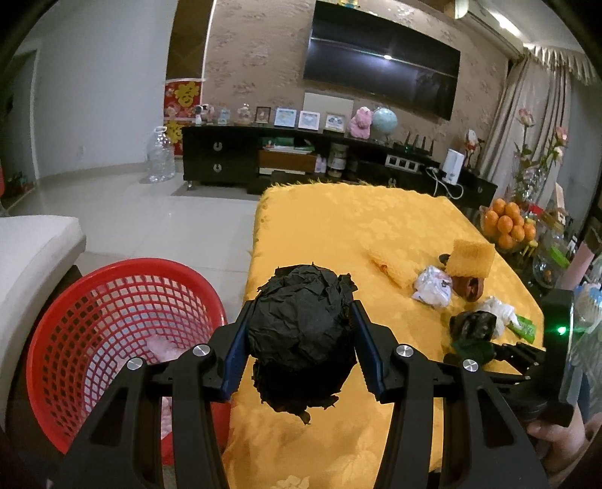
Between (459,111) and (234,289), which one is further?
(459,111)

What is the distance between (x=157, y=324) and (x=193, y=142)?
1322 millimetres

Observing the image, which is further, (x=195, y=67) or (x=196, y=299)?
(x=195, y=67)

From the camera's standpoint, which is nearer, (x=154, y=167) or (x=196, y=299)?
(x=196, y=299)

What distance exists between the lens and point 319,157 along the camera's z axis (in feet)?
4.888

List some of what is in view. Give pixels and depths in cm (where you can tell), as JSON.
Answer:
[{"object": "yellow-clothed table", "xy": [338, 218], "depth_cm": 45.9}, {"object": "dark TV cabinet", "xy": [237, 154], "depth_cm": 128.7}, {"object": "red mesh basket", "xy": [75, 312]}, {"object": "large water bottle", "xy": [160, 154]}]

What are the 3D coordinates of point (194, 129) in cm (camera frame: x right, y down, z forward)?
(-64.2, -72.5, 115.6)

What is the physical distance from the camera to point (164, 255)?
2.885 ft

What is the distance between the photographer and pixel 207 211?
47.50 inches

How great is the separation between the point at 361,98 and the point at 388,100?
0.730ft

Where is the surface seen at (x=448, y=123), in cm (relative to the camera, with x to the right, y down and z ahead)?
(129.3, -111.1, 152.0)

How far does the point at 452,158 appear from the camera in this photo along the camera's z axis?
127.7 cm

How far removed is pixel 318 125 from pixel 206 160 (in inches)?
28.40

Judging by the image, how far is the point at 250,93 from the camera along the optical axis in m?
1.413

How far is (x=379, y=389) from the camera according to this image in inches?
2.45

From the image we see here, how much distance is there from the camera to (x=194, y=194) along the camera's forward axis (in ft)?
4.480

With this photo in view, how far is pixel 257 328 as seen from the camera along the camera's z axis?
0.322 feet

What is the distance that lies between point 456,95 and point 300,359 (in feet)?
7.595
